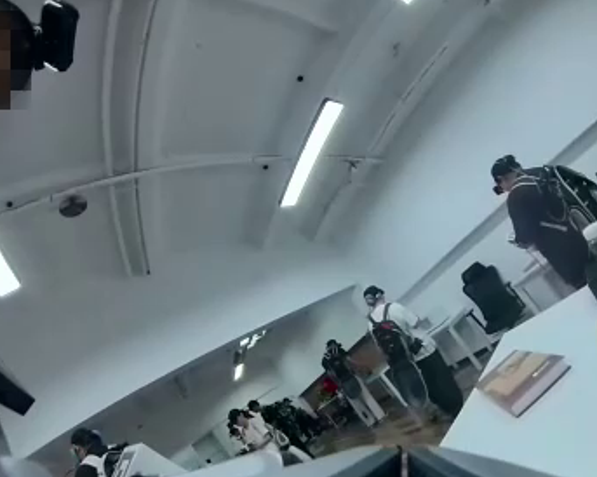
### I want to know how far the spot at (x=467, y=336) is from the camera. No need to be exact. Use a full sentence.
Measured from the camera, the spot at (x=467, y=336) is 2.9 m away.

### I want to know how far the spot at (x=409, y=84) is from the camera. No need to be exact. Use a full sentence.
Measured from the camera, the spot at (x=409, y=84) is 2.7 m away.

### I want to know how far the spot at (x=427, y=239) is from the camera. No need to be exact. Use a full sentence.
Measured from the camera, the spot at (x=427, y=239) is 3.2 m away.

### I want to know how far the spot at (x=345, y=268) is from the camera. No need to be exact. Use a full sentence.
Measured from the camera, the spot at (x=345, y=268) is 4.2 m away.

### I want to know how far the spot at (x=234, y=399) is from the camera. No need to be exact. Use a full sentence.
Measured from the camera, the spot at (x=234, y=399) is 4.9 m away.

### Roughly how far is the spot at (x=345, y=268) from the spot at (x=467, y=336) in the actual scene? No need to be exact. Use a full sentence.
The spot at (x=345, y=268) and the spot at (x=467, y=336) are 2.2 m apart.

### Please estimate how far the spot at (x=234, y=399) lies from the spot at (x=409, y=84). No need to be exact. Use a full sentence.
The distance from the spot at (x=234, y=399) to the spot at (x=409, y=84) is 5.9 m.

